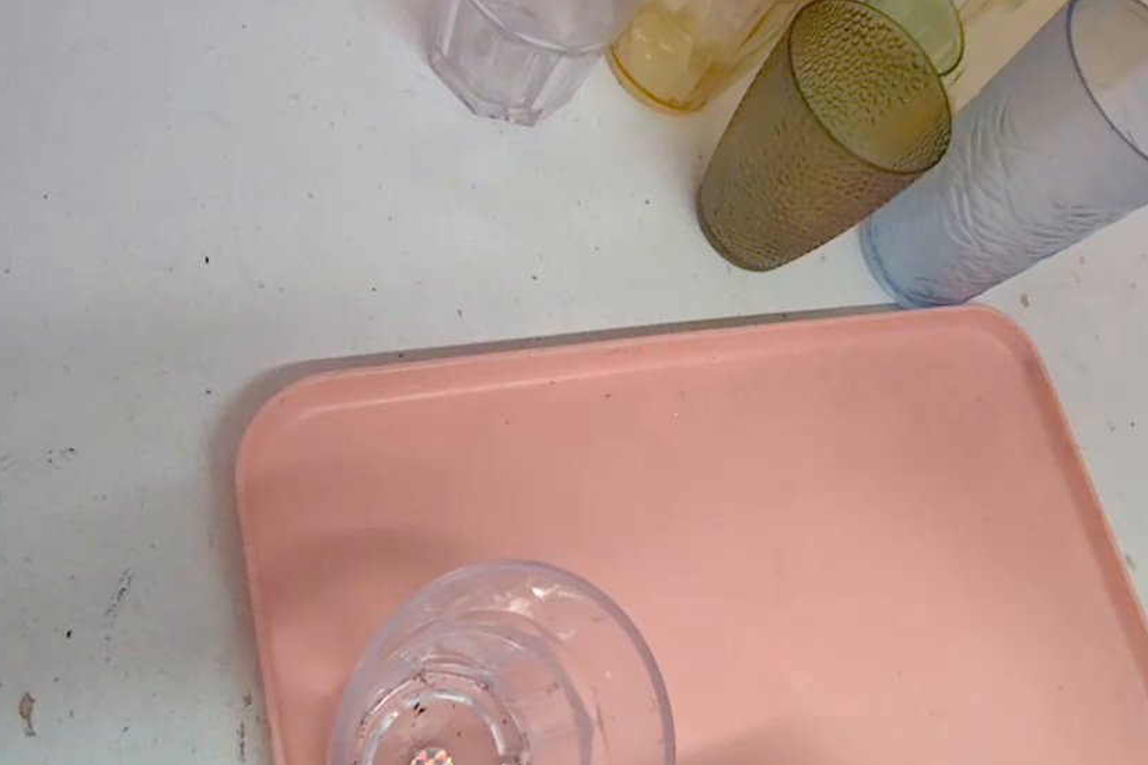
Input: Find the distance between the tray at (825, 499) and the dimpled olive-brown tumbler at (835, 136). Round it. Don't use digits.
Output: fourteen centimetres
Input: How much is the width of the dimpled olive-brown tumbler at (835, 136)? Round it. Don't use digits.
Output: seven centimetres
